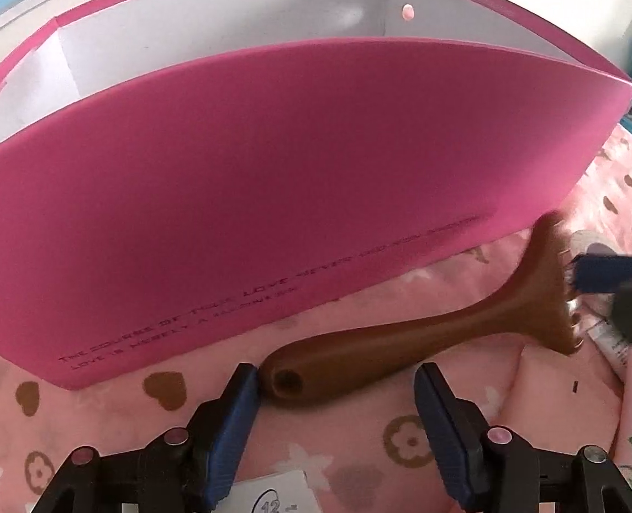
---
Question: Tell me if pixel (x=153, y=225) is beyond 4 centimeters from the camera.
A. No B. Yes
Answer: B

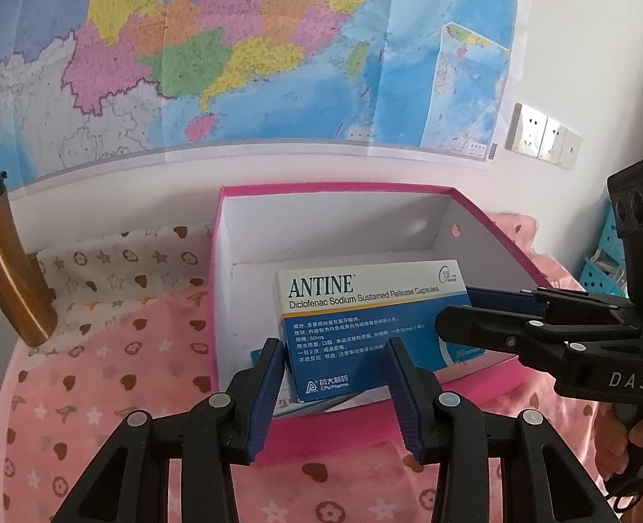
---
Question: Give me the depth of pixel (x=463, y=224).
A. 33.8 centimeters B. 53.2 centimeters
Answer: A

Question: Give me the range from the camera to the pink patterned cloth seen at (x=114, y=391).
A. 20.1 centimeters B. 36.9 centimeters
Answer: A

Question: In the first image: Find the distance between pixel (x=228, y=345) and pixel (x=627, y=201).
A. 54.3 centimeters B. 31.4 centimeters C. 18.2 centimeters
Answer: B

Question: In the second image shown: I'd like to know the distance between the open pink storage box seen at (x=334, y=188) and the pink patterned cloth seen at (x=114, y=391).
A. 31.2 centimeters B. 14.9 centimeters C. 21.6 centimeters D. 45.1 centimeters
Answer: A

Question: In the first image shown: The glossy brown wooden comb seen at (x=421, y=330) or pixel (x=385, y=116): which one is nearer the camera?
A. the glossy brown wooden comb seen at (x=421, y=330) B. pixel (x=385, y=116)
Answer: B

